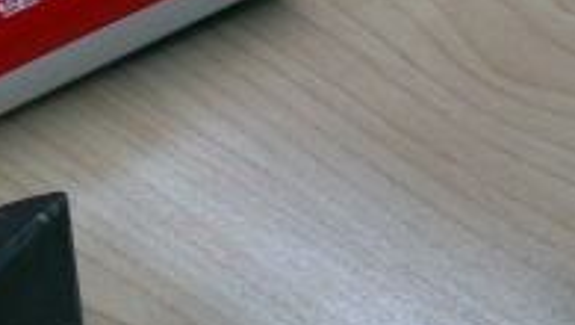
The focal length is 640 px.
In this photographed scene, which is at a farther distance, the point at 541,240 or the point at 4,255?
the point at 541,240

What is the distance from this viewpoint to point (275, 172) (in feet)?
0.41

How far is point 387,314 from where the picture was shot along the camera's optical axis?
0.359 feet

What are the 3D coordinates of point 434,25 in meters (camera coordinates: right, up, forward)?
(0.033, 0.031, 0.142)

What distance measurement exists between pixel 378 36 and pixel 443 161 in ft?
0.11

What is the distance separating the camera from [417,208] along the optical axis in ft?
0.39

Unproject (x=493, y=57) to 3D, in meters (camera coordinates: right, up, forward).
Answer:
(0.045, 0.023, 0.136)

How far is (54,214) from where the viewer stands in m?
0.08

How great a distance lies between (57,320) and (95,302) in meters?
0.03

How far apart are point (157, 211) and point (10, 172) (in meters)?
0.03

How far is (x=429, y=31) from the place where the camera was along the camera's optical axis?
141 millimetres

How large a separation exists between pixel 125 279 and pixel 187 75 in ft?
0.15

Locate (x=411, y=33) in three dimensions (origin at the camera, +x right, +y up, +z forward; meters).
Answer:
(0.028, 0.028, 0.141)

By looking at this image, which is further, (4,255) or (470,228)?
(470,228)

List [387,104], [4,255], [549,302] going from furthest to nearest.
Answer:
[387,104] → [549,302] → [4,255]

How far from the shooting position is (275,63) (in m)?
0.14

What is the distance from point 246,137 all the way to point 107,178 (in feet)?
0.09

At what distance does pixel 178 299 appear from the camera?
113 millimetres

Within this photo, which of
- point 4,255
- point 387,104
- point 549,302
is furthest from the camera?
point 387,104

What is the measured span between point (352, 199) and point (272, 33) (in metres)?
0.04

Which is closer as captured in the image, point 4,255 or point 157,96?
point 4,255

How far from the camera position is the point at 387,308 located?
11.0 centimetres

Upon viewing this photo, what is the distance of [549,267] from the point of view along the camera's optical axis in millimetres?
112
